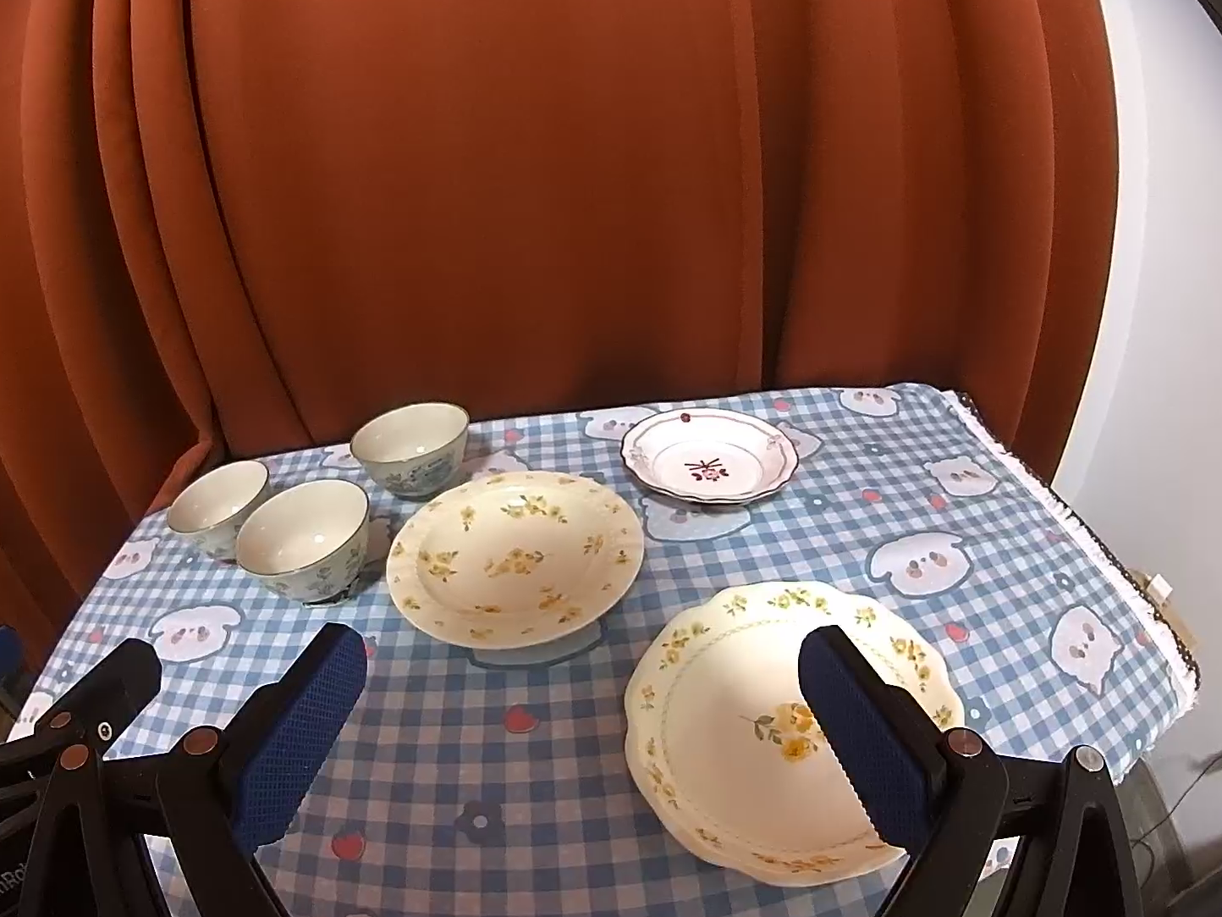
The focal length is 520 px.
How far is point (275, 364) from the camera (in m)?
0.56
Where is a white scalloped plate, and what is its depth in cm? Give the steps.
Pixel: (699, 455)
Endpoints: (622, 456), (797, 456)
Size in pixels = 797 - 622 = 175 px
Real size ≈ 17.4 cm
Distance = focal length * real size / size in pixels = 520 * 17.4 / 175 = 51.7 cm
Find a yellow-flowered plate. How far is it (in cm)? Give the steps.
Pixel: (515, 559)
Endpoints: (387, 585), (641, 534)
Size in pixels = sqrt((641 - 387)^2 + (585 - 534)^2) = 259 px
Real size ≈ 20.1 cm
Distance = focal length * real size / size in pixels = 520 * 20.1 / 259 = 40.4 cm
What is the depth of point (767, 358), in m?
0.65
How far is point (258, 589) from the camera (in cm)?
41.9
